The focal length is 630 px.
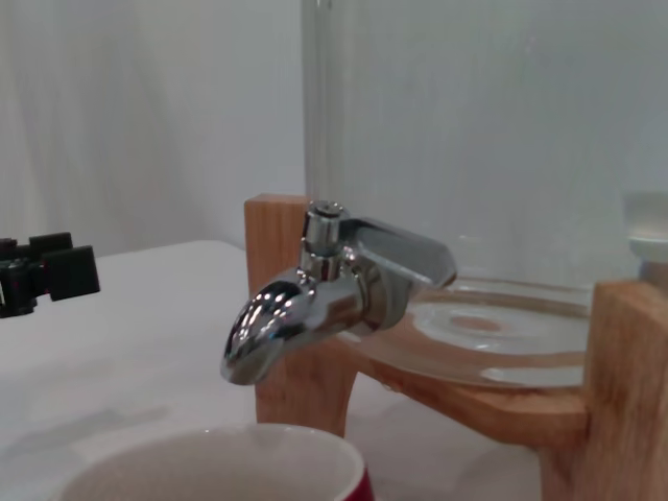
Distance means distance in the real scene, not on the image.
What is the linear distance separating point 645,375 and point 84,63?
2.848 ft

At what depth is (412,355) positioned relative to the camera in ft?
0.74

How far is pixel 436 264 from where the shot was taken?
161 millimetres

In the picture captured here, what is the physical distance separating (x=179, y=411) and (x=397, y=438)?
0.443ft

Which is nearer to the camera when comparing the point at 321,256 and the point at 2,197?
the point at 321,256

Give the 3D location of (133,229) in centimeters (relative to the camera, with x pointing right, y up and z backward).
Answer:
(-29.1, 3.4, -89.0)

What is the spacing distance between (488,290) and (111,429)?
0.774ft

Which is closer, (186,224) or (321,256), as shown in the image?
(321,256)

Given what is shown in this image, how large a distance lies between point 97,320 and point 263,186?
0.23m

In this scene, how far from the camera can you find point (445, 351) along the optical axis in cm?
22.9

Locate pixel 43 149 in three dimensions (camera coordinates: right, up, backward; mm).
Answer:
(-477, 167, -1022)

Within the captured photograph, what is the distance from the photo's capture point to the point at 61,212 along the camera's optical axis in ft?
3.40

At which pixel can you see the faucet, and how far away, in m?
[313,299], 0.201 m

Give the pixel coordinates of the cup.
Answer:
[209, 466]

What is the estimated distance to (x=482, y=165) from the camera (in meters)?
0.25

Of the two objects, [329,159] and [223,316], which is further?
[223,316]

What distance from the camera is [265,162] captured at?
660 millimetres

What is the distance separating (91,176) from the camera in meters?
0.94

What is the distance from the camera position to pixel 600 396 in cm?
19.4
